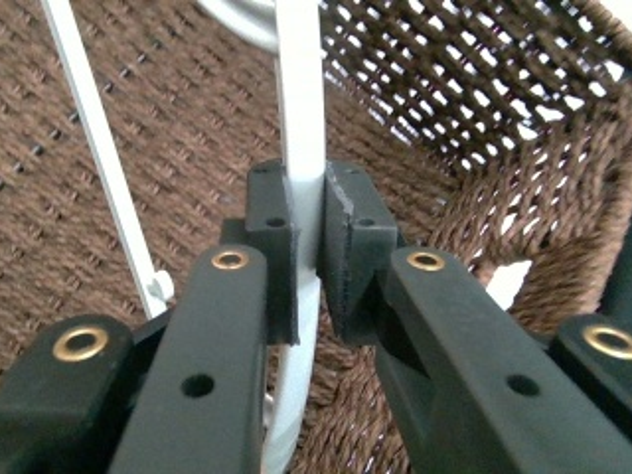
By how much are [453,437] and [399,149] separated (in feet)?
0.75

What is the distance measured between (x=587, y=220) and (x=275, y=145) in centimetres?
14.8

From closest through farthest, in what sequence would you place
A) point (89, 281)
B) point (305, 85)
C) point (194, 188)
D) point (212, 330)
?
point (212, 330) → point (305, 85) → point (89, 281) → point (194, 188)

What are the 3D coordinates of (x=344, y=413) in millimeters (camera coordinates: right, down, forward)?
(13, 81, 198)

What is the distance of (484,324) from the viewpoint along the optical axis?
0.07 m

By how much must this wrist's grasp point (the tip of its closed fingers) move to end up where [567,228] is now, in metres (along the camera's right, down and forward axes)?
(0.096, 0.001, 0.056)

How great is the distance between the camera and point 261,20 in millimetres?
100

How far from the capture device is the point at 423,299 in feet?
0.24

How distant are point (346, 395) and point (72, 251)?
144 millimetres

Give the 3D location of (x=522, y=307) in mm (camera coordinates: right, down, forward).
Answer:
(72, 25, 158)

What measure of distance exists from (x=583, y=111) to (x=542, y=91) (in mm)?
20

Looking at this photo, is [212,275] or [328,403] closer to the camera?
[212,275]

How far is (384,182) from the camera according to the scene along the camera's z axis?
259mm

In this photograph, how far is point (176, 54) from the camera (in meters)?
0.23

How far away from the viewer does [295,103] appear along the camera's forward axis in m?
0.10

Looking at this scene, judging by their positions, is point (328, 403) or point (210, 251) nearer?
point (210, 251)

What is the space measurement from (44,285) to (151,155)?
7.8cm

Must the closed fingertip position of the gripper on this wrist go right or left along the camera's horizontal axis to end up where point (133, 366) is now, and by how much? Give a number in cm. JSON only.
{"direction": "left", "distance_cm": 2.3}

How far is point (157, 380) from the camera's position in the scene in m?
0.05

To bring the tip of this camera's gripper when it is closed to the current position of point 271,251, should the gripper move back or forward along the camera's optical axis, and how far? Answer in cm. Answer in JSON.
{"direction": "back", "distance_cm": 2.2}

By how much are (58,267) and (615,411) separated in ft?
0.64

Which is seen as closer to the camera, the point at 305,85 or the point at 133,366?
the point at 133,366

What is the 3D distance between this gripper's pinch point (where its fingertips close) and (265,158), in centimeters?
13.2

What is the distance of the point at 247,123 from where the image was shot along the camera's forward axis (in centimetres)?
23.3

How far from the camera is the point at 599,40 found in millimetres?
179

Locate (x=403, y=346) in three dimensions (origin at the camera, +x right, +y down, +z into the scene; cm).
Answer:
(1.7, 2.1, 8.4)

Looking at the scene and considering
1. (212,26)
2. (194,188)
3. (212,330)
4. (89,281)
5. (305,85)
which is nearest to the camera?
(212,330)
